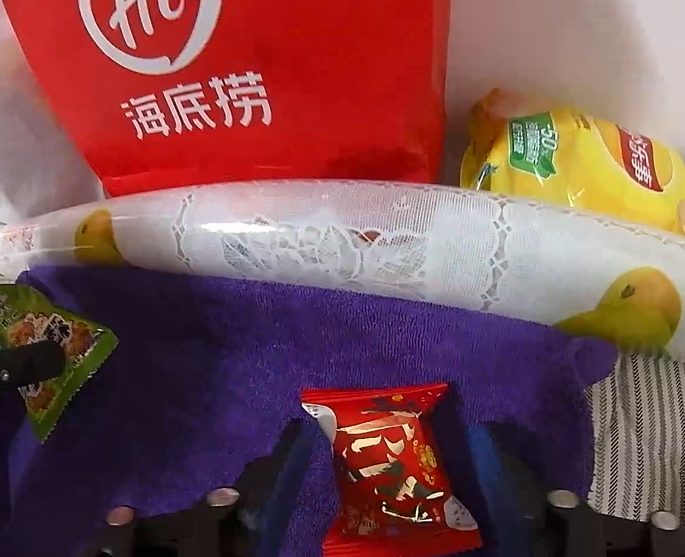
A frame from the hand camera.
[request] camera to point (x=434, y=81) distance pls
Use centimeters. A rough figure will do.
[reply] 13 cm.
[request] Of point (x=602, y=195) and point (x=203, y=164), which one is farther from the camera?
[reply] Point (x=203, y=164).
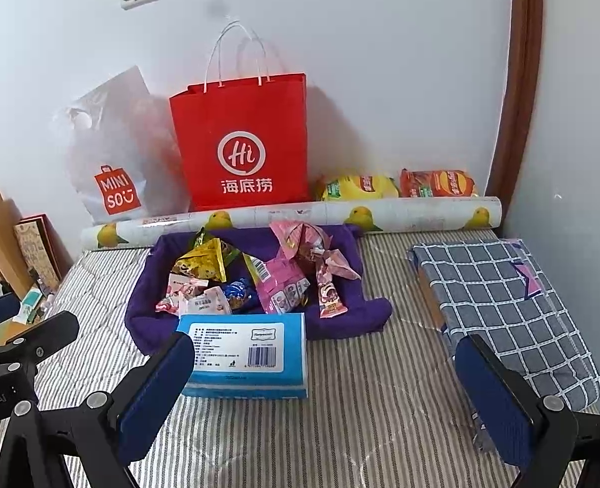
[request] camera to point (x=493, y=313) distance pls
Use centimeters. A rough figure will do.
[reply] 36 cm.
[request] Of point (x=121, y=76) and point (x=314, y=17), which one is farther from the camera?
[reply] Point (x=314, y=17).
